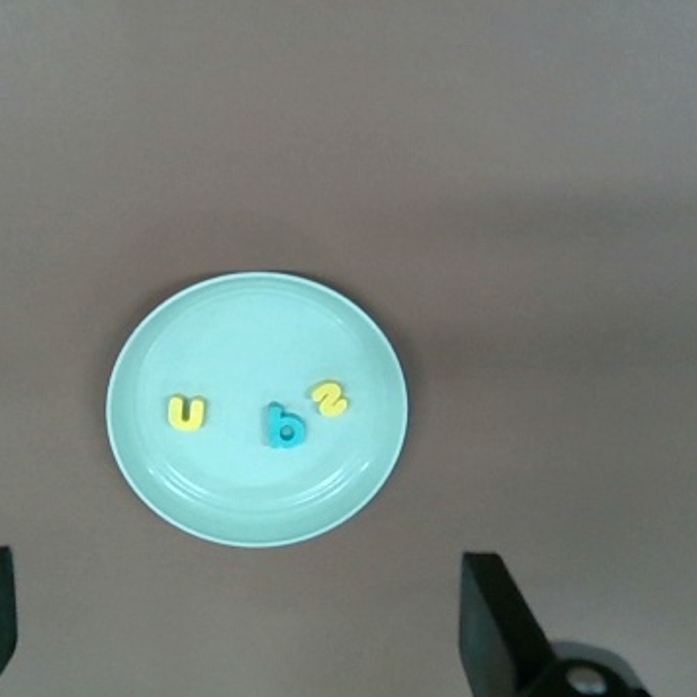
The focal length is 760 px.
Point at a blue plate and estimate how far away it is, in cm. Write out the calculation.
Pixel: (257, 392)
Endpoints: (108, 409), (406, 409)
Span in pixels = 406 - 108 = 298 px
True span ~ 19.6 cm
Distance from the camera = focal length * true span / span in pixels = 760 * 19.6 / 298 = 50.0 cm
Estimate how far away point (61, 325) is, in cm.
50.1
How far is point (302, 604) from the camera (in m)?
0.57
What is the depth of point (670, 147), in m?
0.48
